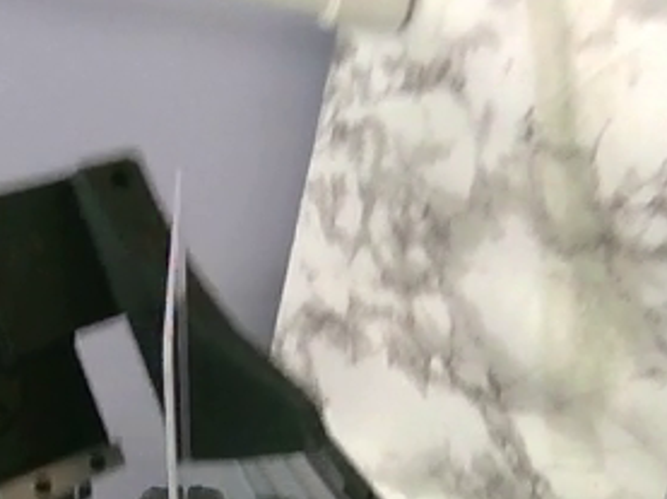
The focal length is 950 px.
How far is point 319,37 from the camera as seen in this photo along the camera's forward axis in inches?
28.39

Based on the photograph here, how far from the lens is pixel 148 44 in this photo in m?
0.68

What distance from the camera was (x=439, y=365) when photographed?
0.49 m

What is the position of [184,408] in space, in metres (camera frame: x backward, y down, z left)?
(-0.276, 0.047, 0.044)

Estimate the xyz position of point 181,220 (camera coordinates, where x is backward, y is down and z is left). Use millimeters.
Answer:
(-720, -21, 116)

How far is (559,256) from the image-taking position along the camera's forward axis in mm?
416

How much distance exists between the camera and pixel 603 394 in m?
0.38

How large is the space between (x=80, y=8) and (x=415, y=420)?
1.202ft

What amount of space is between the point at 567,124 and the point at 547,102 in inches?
0.76

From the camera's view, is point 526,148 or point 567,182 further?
point 526,148

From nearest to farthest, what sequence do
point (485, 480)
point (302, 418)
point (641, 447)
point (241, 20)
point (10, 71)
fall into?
point (302, 418)
point (641, 447)
point (485, 480)
point (10, 71)
point (241, 20)

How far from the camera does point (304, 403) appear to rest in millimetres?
239

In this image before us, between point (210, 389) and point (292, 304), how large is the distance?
427mm

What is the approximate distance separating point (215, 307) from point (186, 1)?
0.46 m

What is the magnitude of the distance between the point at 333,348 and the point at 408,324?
98mm

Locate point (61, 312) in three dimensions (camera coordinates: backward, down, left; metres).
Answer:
(-0.283, 0.019, 0.083)

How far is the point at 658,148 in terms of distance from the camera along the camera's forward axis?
1.222 ft

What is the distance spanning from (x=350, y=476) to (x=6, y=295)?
13.33 inches

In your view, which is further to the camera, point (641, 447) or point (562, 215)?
point (562, 215)

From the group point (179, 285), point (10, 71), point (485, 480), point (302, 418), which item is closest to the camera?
point (302, 418)

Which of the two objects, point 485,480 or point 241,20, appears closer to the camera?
point 485,480

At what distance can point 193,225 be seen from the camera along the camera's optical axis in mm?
723

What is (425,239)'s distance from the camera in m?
0.52
